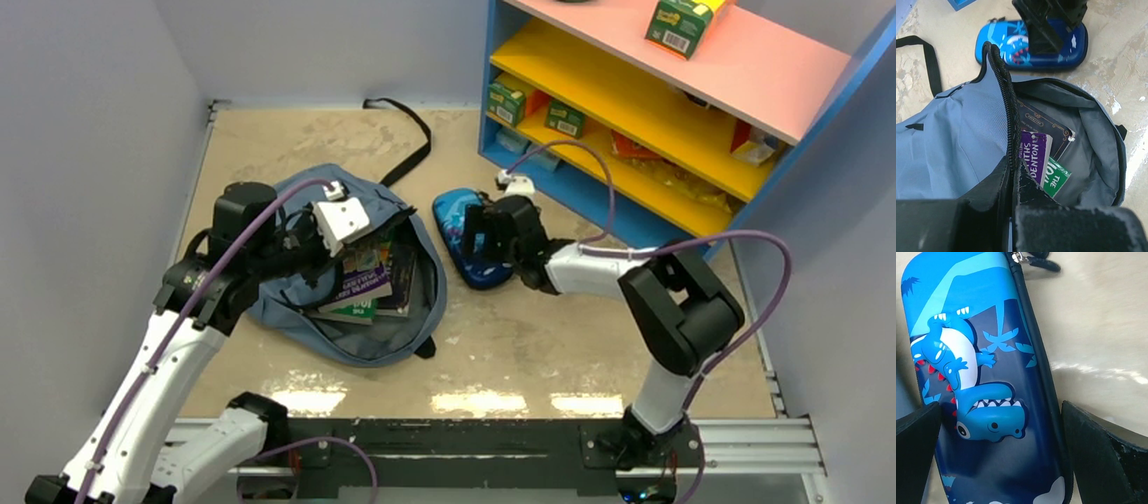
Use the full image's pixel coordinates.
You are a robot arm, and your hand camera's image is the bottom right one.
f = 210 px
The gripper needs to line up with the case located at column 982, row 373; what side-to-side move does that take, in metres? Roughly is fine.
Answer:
Left: 0.01m.
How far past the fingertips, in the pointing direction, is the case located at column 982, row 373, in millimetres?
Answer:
10mm.
